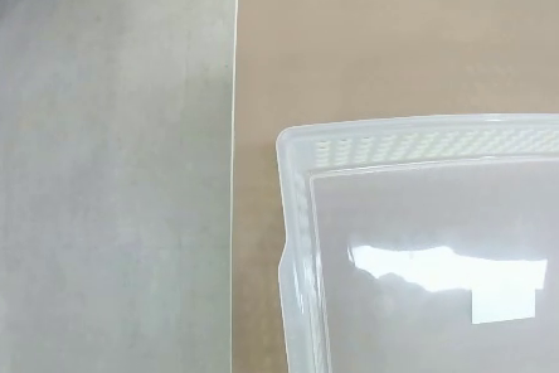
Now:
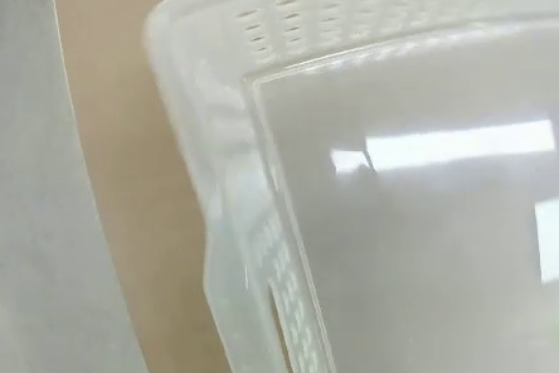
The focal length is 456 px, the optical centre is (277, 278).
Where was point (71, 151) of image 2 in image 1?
[109, 176]
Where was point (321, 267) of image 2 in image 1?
[369, 296]
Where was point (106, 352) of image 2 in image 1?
[90, 367]
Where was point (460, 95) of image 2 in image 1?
[473, 209]
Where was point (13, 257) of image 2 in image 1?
[27, 256]
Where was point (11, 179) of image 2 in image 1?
[47, 184]
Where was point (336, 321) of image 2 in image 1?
[370, 333]
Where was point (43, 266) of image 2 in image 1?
[53, 272]
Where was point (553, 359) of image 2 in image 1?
out of view
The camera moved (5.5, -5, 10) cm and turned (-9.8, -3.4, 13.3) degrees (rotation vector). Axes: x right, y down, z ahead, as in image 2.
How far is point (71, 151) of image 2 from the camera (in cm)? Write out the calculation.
Same point in image 1: (109, 176)
Lens distortion: too large to triangulate
Estimated depth ≈ 103.3 cm
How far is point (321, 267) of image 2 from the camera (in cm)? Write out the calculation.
Same point in image 1: (369, 296)
Lens distortion: small
Corrected for the turn = (369, 296) rotated by (9.8, 3.4, -13.3) degrees = (391, 192)
Shift in y = 192 - 267 = -75 px
Pixels from centre = 192 - 278 = -86 px
Depth = (focal length × move down - pixels from centre × move ahead) / shift = (456 × (-5) - (-86) × 10) / (-75) = (-2280 - (-860)) / (-75) = -1420 / (-75) = 18.9 cm
